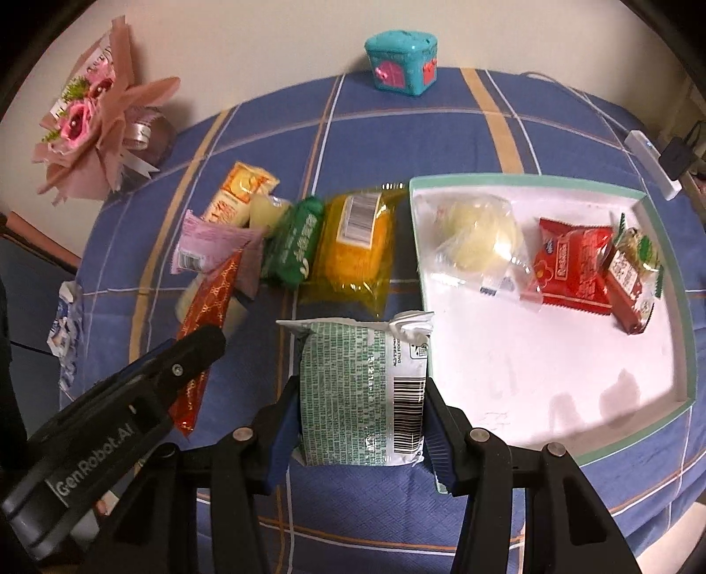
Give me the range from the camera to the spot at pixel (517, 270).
The spot at pixel (517, 270) is at a depth of 15.9 centimetres.
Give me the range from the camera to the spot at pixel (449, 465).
The spot at pixel (449, 465) is at a depth of 6.9 centimetres.
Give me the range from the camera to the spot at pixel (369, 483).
The spot at pixel (369, 483) is at a depth of 17.0 centimetres.
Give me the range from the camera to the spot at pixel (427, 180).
The spot at pixel (427, 180) is at a depth of 19.5 centimetres.
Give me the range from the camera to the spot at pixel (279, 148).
The spot at pixel (279, 148) is at a depth of 28.6 centimetres.
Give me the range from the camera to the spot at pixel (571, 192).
The spot at pixel (571, 192) is at a depth of 18.4 centimetres.
